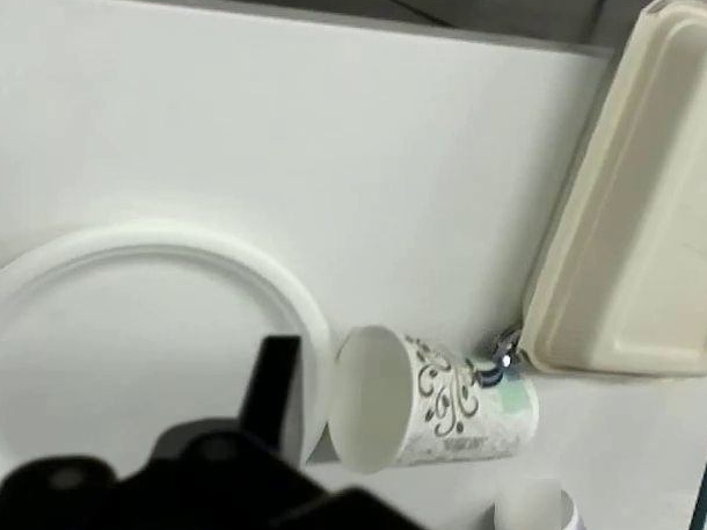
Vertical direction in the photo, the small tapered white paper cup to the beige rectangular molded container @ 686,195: up.
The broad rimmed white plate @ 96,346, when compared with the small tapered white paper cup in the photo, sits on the left.
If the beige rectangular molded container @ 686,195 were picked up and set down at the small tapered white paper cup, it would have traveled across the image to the left.
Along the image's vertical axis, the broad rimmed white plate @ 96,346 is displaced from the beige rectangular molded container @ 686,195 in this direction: down.
